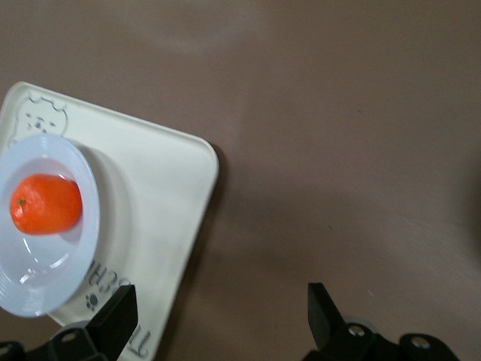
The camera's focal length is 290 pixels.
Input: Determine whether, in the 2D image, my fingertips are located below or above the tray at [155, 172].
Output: Below.
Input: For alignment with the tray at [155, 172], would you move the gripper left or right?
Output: Left.
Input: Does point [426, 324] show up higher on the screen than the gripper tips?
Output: No.
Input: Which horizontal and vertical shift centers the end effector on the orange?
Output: Left: 8.4 inches and up: 0.6 inches.
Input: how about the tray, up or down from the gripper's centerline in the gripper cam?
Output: Up.
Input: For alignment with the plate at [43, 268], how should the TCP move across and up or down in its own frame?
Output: Left: 9.8 inches and down: 3.1 inches.
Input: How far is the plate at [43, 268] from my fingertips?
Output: 13.2 inches.
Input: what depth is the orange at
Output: 13.1 inches.
